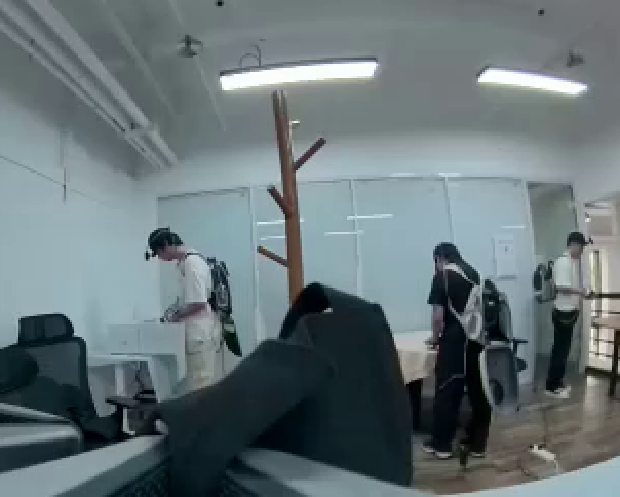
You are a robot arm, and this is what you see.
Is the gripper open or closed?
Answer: Can't tell; no clear jaws visible
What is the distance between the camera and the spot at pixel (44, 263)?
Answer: 1.51 meters.
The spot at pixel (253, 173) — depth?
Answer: 3.29 meters.
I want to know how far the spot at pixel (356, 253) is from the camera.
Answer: 3.32 meters.
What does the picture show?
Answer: A wide-angle view of an office room with three people wearing backpacks, a wooden coat rack, desks, chairs and a dark object in the foreground.
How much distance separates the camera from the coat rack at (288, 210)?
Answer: 0.66 meters.
